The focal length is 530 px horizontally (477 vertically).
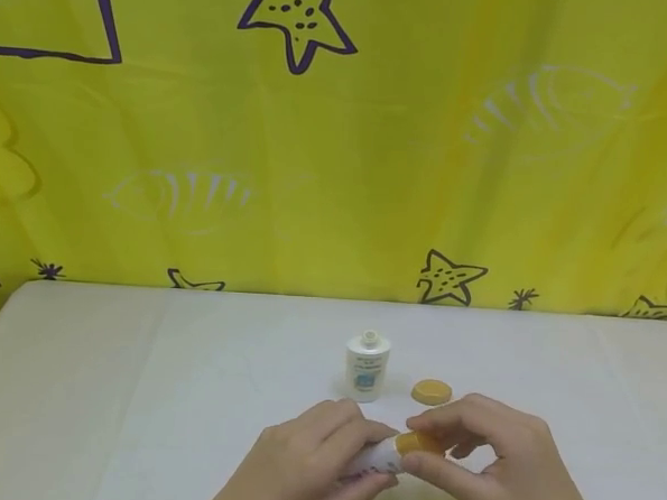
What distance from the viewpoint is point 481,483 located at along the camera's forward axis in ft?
1.16

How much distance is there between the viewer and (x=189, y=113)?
0.49 metres

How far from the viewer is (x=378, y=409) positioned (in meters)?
0.56

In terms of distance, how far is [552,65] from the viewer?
43.9 cm

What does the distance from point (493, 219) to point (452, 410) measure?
272 mm

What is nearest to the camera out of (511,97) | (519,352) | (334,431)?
(334,431)

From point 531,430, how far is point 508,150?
28.6 cm

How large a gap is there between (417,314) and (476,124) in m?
0.29

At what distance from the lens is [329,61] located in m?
0.44

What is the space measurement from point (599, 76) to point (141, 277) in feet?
1.87

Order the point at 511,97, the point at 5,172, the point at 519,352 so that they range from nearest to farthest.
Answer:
the point at 511,97
the point at 5,172
the point at 519,352

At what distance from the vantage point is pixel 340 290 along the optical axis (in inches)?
26.70

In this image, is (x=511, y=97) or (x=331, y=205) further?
(x=331, y=205)

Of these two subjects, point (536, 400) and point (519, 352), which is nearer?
point (536, 400)

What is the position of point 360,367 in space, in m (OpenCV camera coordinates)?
(0.027, 0.128, 0.517)

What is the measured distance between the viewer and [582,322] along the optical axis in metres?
0.66

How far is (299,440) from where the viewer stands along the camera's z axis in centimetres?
38.5

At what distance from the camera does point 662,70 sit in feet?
1.40

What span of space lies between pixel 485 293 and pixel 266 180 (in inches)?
12.36

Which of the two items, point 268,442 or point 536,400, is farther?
point 536,400

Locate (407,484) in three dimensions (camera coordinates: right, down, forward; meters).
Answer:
(0.071, 0.249, 0.502)

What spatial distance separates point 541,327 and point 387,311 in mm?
194

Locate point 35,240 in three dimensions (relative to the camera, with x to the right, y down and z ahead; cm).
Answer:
(-35.2, -1.2, 64.6)
